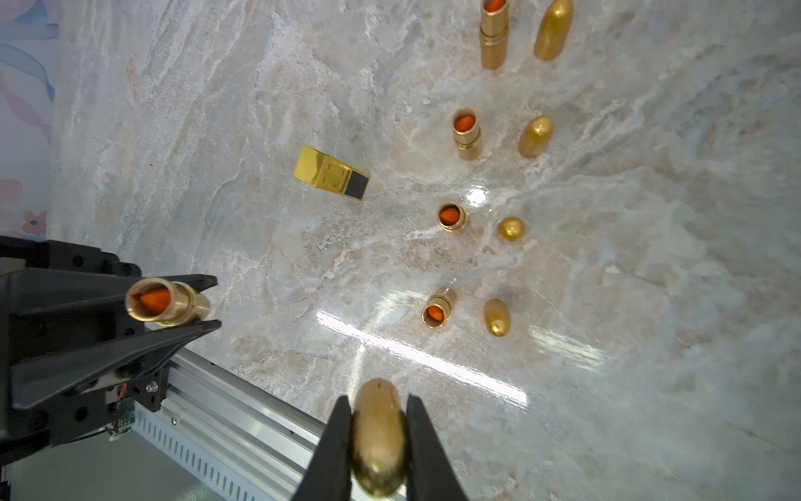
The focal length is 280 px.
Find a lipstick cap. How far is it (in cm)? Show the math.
Position in the image: (377, 438)
Endpoints: (351, 437), (405, 437)
Size in the image = 405 - 351 = 54 px
True size ~ 1.4 cm
Depth = focal length * true size / size in the image = 280 * 1.4 / 54 = 7.3 cm
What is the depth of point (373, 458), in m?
0.066
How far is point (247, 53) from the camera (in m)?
0.307
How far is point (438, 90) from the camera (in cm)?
23.7
